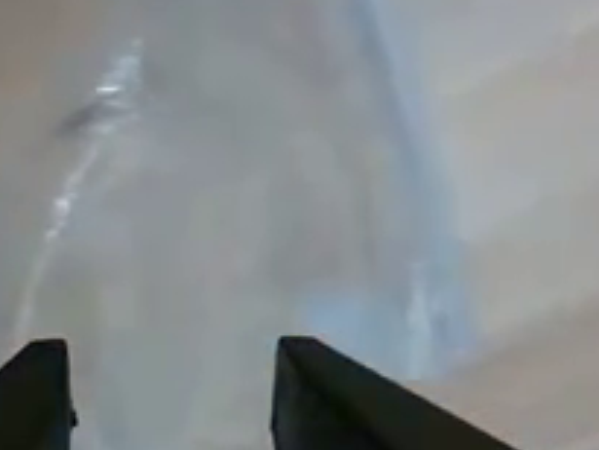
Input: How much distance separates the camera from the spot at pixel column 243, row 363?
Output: 9.3 inches
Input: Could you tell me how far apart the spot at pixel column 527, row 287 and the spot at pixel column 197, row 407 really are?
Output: 3.5 inches
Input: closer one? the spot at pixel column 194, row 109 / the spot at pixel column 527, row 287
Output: the spot at pixel column 194, row 109
